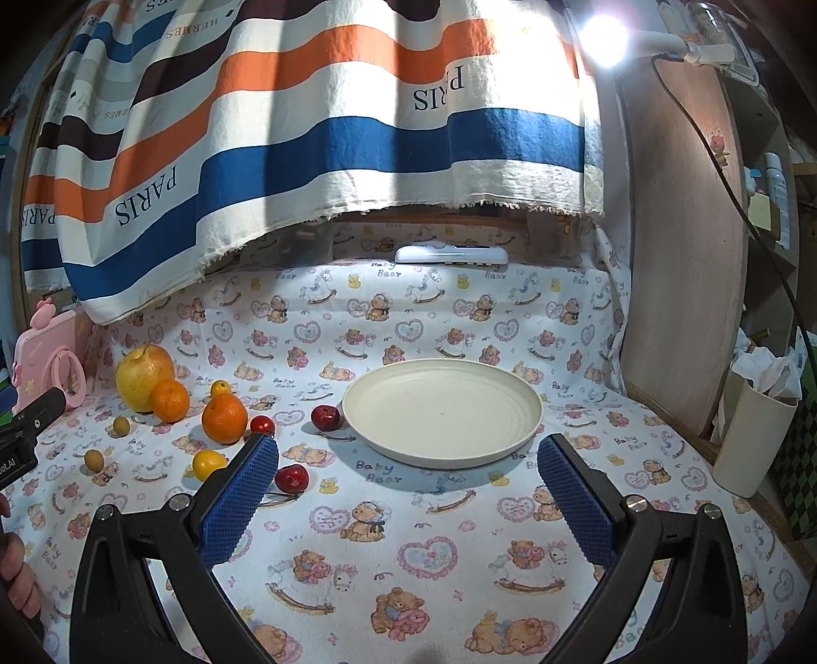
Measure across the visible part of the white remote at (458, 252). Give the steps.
Real size ~ 13.6 cm
Edges: (397, 251), (507, 254)
Size in pixels = sqrt((507 - 397)**2 + (254 - 251)**2) = 110 px
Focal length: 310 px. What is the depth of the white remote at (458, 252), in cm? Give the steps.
Distance = focal length * real size / size in pixels = 310 * 13.6 / 110 = 38.3 cm
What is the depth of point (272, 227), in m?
0.323
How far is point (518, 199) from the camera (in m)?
0.298
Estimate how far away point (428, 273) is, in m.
0.373
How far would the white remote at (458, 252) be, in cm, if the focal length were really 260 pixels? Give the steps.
Distance = focal length * real size / size in pixels = 260 * 13.6 / 110 = 32.1 cm
